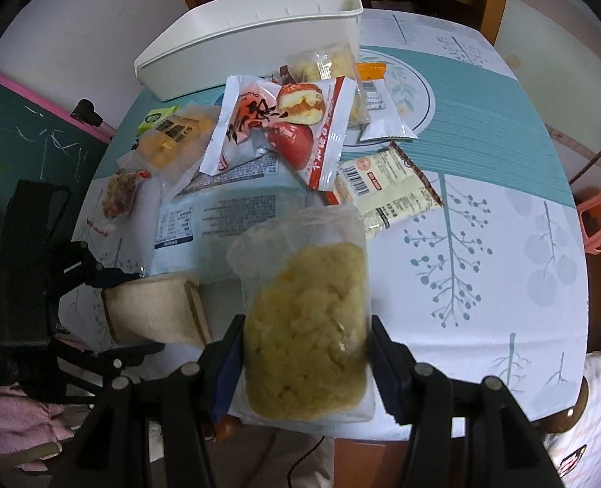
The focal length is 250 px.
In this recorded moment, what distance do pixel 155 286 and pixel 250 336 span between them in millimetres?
117

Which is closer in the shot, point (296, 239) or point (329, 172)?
point (296, 239)

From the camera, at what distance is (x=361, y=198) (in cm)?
17.4

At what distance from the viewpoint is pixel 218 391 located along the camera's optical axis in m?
0.067

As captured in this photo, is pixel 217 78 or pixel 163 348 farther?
pixel 217 78

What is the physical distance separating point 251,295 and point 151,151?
0.172 meters

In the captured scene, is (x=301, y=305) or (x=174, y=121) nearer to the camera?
(x=301, y=305)

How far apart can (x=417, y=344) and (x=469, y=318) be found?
46 millimetres

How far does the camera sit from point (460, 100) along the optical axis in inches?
8.27

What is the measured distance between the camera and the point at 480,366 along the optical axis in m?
0.133

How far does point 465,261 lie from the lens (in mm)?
161

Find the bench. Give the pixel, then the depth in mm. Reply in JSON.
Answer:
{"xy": [490, 145], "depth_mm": 186}

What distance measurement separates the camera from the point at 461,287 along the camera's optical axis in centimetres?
15.6

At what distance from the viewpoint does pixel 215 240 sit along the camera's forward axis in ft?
0.555

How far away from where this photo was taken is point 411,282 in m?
0.165

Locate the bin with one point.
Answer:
(256, 35)

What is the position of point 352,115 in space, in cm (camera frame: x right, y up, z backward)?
(4.2, 10.7, -18.6)

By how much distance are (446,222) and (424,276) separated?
49 mm

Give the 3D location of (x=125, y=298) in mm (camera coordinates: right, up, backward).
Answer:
(-151, -45, -174)
